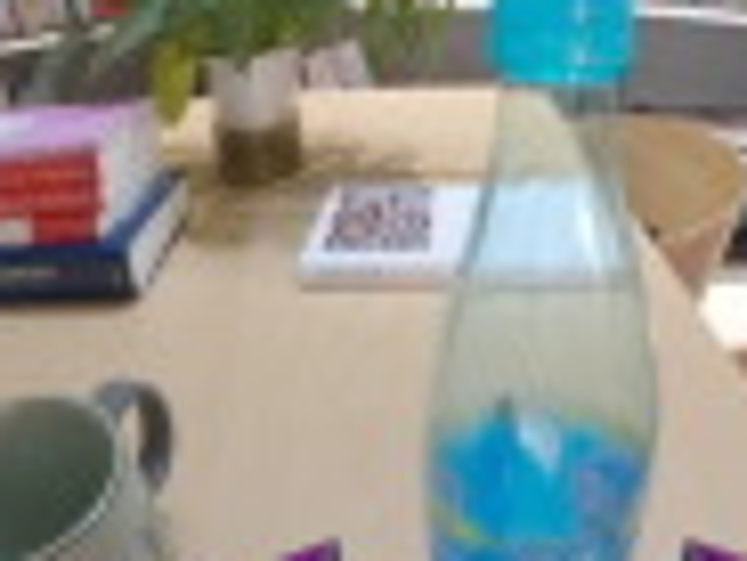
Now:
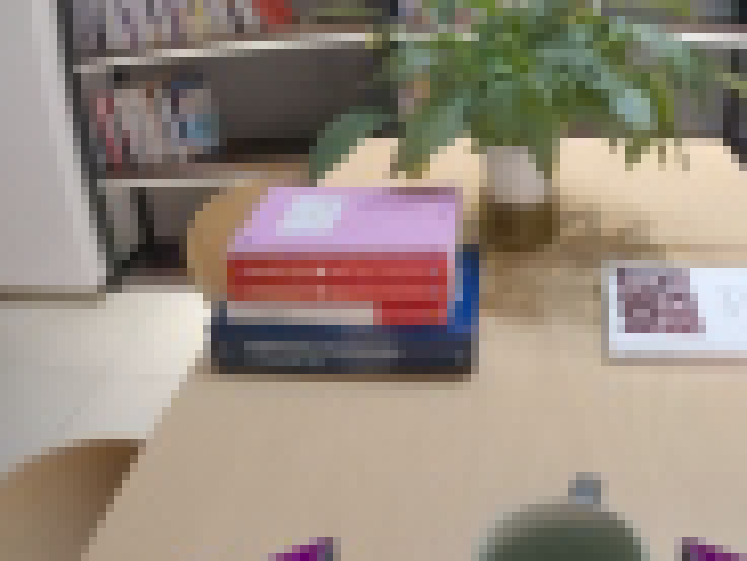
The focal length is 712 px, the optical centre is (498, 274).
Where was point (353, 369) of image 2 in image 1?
[14, 299]
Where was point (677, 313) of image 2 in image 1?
[401, 230]
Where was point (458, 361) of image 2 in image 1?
[118, 284]
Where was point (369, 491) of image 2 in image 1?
out of view
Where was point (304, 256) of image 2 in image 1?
out of view
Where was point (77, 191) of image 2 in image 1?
out of view
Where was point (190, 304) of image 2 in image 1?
hidden
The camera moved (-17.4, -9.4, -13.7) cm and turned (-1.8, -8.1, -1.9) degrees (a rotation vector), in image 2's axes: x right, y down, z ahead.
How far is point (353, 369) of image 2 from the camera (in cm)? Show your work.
Match in image 1: (14, 299)
Lens distortion: too large to triangulate
Depth by eye ≈ 64.7 cm
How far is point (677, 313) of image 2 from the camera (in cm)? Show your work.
Match in image 1: (401, 230)
Lens distortion: small
Without the rotation = (401, 230) rotated by (1.8, 8.1, 1.9) degrees = (504, 206)
Parallax in x = 504 − 677 = -173 px
Pixels from centre = 504 − 498 = 6 px
Depth = (focal length × move right − pixels from centre × move ahead) / parallax = (712 × (-17.4) − 6 × (-13.7)) / (-173) = (-12388.8 − (-82.2)) / (-173) = -12306.6 / (-173) = 71.1 cm
